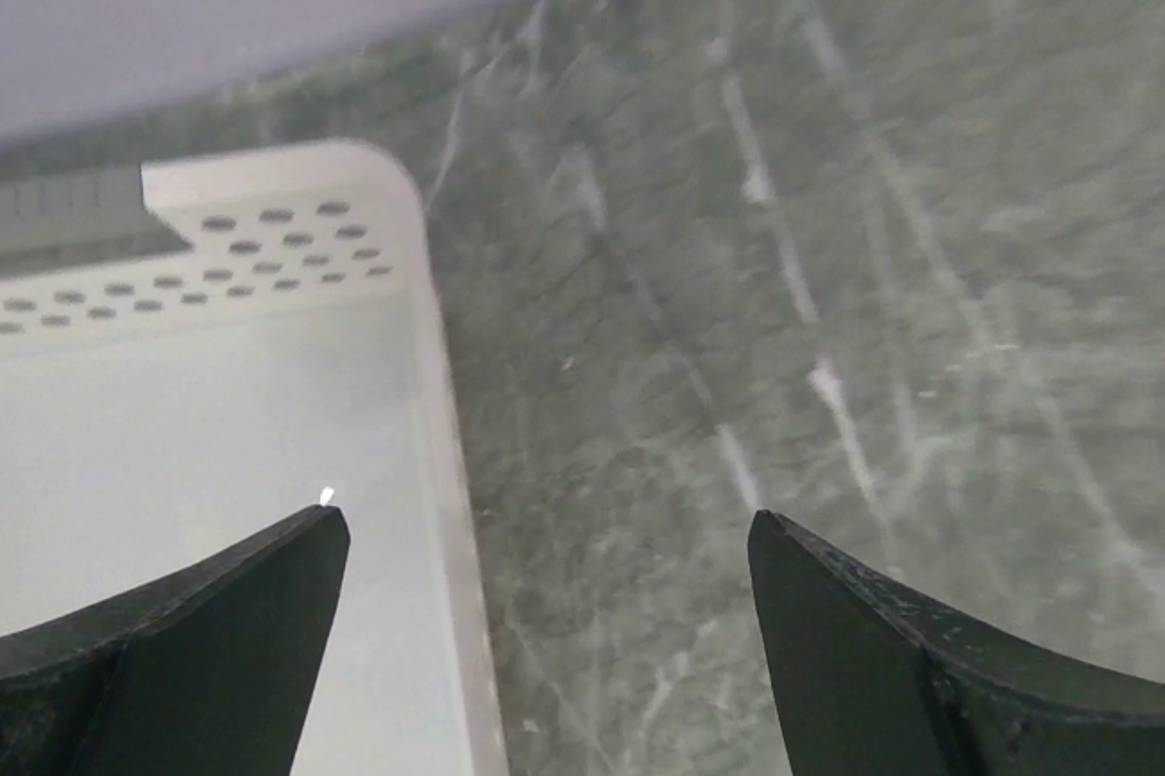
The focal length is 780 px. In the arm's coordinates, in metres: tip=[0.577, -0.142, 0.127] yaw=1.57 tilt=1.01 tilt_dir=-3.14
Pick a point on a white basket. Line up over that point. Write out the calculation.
White basket: pixel (85, 419)
Where the gripper would land: (559, 525)
Gap right in the image ~ -0.163 m
Gap up in the image ~ 0.034 m
Image right, in the arm's axes = (cos(yaw), sin(yaw)) = (cos(1.57), sin(1.57)) = (0.001, 1.000)
Image up, in the arm's axes = (-sin(yaw), cos(yaw)) = (-1.000, 0.001)
Move = gap right * image right + gap up * image up = -0.163 * (0.001, 1.000) + 0.034 * (-1.000, 0.001) = (-0.034, -0.163) m
Goal = tip + move = (0.577, -0.142) + (-0.034, -0.163) = (0.543, -0.305) m
Distance to move = sqrt((-0.034)**2 + (-0.163)**2) = 0.167 m
Lined up already (within 0.02 m)? 0.167 >= 0.02, so no
